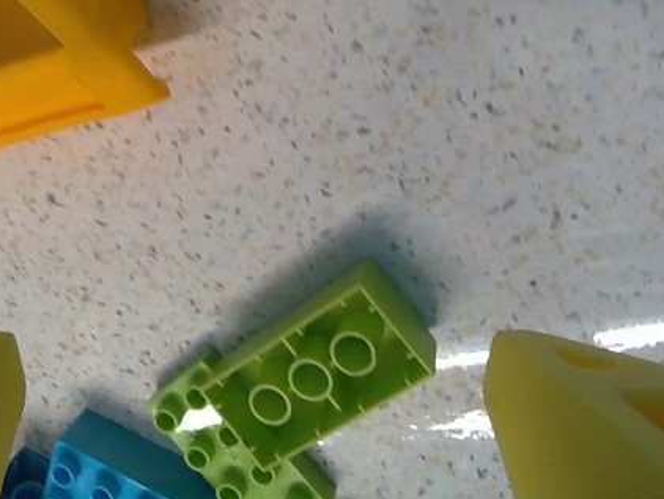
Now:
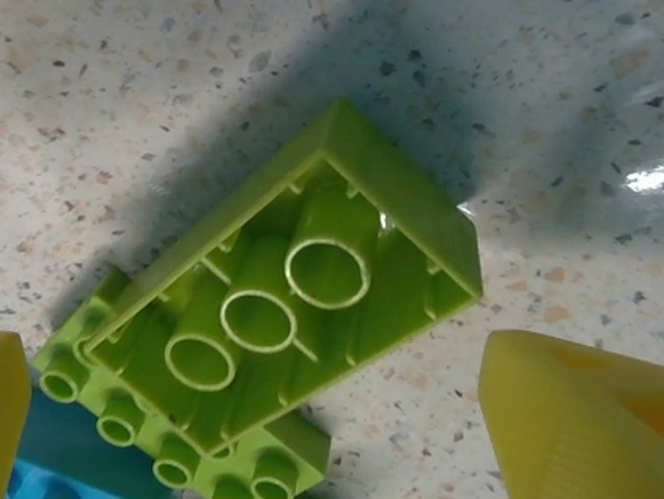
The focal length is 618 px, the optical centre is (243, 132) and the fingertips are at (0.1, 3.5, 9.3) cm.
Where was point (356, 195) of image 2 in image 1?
[374, 311]
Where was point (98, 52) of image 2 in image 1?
[233, 214]
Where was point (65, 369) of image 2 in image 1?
[171, 409]
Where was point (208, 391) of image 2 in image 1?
[272, 425]
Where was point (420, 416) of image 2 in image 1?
[397, 473]
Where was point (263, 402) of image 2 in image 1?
[304, 435]
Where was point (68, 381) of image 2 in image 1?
[173, 417]
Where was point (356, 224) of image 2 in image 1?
[372, 328]
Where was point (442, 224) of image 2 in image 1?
[418, 336]
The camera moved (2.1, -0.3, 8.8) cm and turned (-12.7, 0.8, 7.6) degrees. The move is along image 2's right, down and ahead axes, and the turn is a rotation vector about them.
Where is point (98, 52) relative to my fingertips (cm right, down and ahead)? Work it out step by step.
Match in image 1: (233, 214)
Lens distortion: small
Without the rotation = (233, 214) rotated by (12.7, -0.8, -7.6) degrees = (226, 78)
Disparity in x = 226 - 98 = 128 px
Pixels from centre = 226 - 243 = -17 px
Depth = (focal length × move right - pixels from centre × move ahead) / disparity = (618 × 2.1 - (-17) × 8.8) / 128 = (1297.8 - (-149.6)) / 128 = 1447.4 / 128 = 11.3 cm
Right of the camera = (x - centre x) × depth / focal length = (98 - 243) × 11.3 / 618 = -2.7 cm
Down from the camera = (y - centre y) × depth / focal length = (52 - 132) × 11.3 / 618 = -1.5 cm
Offset = (right, down, depth) - fingertips = (-2.7, -1.5, 11.3) - (0.1, 3.5, 9.3) = (-2.8, -5.0, 2.0) cm
Is that point where the fingertips would close? no
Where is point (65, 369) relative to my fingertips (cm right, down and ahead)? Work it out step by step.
Match in image 1: (171, 409)
Lens distortion: small
Without the rotation = (171, 409) rotated by (12.7, -0.8, -7.6) degrees = (194, 265)
Disparity in x = 194 - 65 = 129 px
Pixels from centre = 194 - 243 = -49 px
Depth = (focal length × move right - pixels from centre × move ahead) / disparity = (618 × 2.1 - (-49) × 8.8) / 129 = (1297.8 - (-431.2)) / 129 = 1729 / 129 = 13.4 cm
Right of the camera = (x - centre x) × depth / focal length = (65 - 243) × 13.4 / 618 = -3.9 cm
Down from the camera = (y - centre y) × depth / focal length = (369 - 132) × 13.4 / 618 = 5.1 cm
Offset = (right, down, depth) - fingertips = (-3.9, 5.1, 13.4) - (0.1, 3.5, 9.3) = (-4.0, 1.6, 4.1) cm
Is that point where the fingertips would close? no
